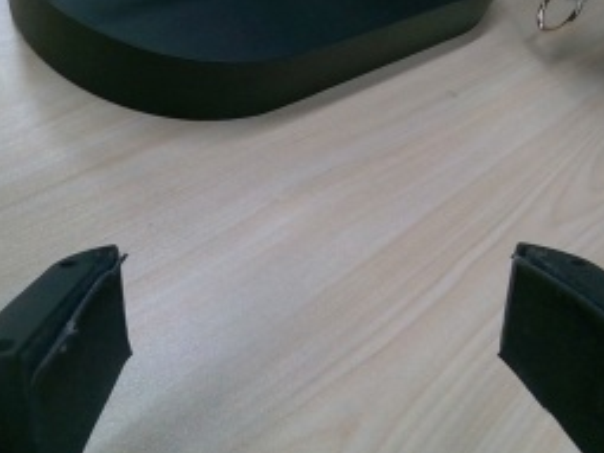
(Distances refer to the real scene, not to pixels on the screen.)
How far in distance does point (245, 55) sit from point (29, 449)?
0.202 m

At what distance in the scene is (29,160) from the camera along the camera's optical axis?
170 mm

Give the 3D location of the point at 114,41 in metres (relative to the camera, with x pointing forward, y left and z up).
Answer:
(0.174, 0.065, 0.064)

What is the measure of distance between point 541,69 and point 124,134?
24.2cm

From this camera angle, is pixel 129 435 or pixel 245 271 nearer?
pixel 129 435

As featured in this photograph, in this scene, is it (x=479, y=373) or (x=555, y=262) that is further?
(x=479, y=373)

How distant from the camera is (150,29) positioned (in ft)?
0.740

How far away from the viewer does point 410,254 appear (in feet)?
0.647

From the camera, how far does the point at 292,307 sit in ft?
0.554

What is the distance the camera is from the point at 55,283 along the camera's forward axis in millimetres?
79

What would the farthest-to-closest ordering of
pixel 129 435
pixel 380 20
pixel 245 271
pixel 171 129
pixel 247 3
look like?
1. pixel 380 20
2. pixel 247 3
3. pixel 171 129
4. pixel 245 271
5. pixel 129 435

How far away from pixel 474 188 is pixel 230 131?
10.8cm

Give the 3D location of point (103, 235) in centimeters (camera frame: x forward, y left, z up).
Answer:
(16.2, 6.5, -0.3)

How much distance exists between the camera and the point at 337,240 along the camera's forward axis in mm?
191

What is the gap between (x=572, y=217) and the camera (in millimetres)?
238

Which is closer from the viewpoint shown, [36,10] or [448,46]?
[36,10]

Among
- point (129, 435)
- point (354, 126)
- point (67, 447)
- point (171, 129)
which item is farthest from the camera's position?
point (354, 126)

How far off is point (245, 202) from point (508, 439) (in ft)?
0.384

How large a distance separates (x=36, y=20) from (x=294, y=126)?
0.107 meters

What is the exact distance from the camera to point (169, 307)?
0.156m

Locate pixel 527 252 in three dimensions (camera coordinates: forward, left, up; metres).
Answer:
(0.092, -0.039, -0.005)

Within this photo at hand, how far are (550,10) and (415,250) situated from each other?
24.5cm

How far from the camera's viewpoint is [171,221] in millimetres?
173
